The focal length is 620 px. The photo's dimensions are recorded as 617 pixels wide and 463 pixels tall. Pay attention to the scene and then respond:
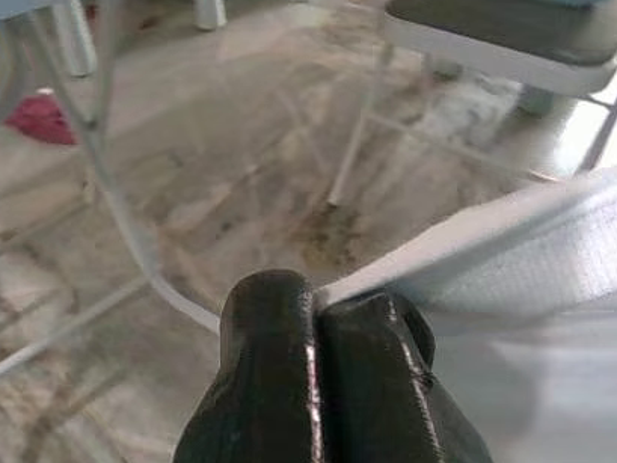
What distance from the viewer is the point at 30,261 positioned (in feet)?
3.711

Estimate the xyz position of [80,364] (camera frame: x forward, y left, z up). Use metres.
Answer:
(0.973, 0.372, -0.217)

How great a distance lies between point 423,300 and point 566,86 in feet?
2.981

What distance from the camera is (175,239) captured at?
118.5 cm

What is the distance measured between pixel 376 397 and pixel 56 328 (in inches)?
41.80

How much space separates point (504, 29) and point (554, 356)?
0.944 meters

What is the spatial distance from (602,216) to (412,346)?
3.6 cm

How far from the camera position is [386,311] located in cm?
8.3

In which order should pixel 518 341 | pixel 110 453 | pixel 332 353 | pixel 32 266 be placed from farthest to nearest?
pixel 32 266 > pixel 110 453 > pixel 518 341 > pixel 332 353

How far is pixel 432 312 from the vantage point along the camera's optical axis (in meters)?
0.090

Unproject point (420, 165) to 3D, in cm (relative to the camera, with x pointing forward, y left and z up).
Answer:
(138.8, -24.6, 14.6)

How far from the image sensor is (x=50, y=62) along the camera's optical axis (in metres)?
0.794

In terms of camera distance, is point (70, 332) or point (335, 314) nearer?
point (335, 314)

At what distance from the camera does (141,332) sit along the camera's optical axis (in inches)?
40.29

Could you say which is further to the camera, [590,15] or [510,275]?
[590,15]

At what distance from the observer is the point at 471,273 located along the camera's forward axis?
89 millimetres

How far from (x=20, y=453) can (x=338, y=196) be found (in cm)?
74.8

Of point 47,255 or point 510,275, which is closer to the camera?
point 510,275

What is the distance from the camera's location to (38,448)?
0.866 metres

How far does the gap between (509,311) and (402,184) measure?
49.53 inches

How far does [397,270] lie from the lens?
86mm

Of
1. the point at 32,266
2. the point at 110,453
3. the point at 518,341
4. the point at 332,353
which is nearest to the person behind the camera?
the point at 332,353

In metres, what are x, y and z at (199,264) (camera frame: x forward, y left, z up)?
(1.136, 0.203, -0.062)
